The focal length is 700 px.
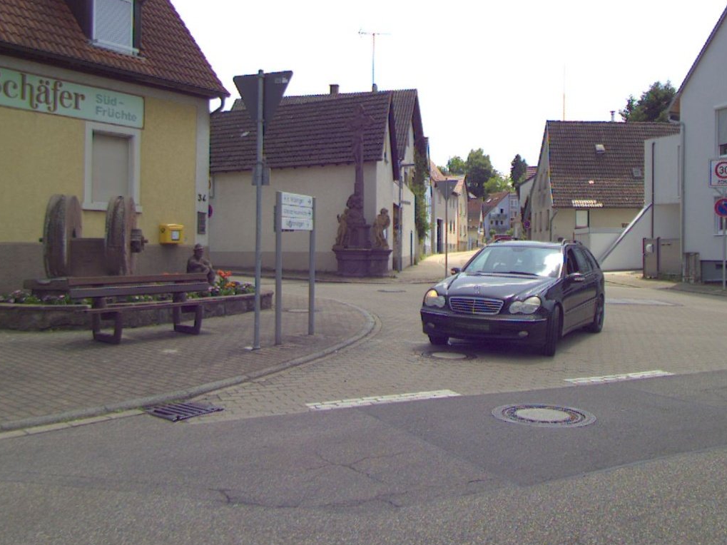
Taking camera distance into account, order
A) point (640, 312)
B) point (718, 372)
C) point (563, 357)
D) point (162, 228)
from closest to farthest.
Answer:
point (718, 372) < point (563, 357) < point (640, 312) < point (162, 228)

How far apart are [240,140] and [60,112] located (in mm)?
14410

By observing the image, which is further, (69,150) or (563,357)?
(69,150)

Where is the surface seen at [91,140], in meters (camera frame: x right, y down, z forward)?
(-5.95, -2.79, 15.49)

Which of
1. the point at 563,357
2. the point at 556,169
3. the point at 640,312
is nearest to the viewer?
the point at 563,357

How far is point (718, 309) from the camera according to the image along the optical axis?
45.6ft

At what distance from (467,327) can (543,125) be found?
4159cm

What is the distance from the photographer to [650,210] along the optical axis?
1402 inches

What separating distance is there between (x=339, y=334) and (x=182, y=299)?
2125 mm

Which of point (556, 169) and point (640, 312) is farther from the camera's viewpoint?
point (556, 169)

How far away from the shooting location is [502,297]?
28.0ft

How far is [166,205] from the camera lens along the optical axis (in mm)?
16846

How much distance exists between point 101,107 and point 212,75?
311 centimetres

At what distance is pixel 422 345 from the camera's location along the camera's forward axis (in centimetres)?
873

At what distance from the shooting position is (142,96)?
53.2 feet

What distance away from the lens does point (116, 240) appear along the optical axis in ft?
35.8

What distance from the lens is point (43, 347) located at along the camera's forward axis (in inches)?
315

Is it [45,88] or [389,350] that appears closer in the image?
[389,350]

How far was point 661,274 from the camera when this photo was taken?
2640 cm

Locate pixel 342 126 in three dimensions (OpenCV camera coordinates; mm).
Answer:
(-760, -5389, 26800)

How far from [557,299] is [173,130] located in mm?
11161

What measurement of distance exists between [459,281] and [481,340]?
0.92 m

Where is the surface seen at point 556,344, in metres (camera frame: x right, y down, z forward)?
(2.57, 0.91, 9.30)
